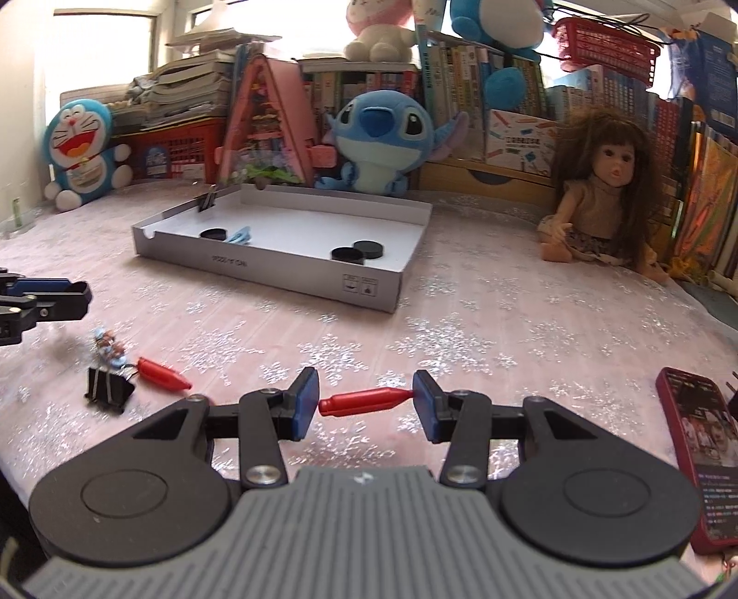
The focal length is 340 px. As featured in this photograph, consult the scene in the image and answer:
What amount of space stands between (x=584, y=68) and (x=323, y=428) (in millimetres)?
652

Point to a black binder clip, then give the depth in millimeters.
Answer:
(207, 198), 427 millimeters

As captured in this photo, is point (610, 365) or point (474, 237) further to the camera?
point (474, 237)

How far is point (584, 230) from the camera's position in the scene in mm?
409

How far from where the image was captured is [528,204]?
0.50 m

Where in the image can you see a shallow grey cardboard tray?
(258, 270)

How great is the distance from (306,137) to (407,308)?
364 mm

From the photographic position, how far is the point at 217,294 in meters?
0.27

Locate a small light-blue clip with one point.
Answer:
(240, 235)

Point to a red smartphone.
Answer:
(701, 460)

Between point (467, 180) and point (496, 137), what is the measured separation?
0.297ft

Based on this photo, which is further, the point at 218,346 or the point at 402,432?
the point at 218,346

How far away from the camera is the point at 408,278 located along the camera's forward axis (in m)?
0.32

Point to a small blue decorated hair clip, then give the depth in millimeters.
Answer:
(110, 349), 184 millimeters

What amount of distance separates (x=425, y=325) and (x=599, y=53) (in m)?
0.59

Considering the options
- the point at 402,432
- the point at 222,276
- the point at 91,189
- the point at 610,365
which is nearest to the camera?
the point at 402,432

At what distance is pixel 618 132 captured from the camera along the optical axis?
1.063 ft

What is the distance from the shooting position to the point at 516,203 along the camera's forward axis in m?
0.51

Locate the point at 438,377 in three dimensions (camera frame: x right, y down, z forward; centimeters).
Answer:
(4.6, 5.2, 20.8)

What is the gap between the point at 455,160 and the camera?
51.9 centimetres

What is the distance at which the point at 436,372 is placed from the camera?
8.29 inches

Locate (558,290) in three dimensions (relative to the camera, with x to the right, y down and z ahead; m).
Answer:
(0.200, -0.003, 0.317)
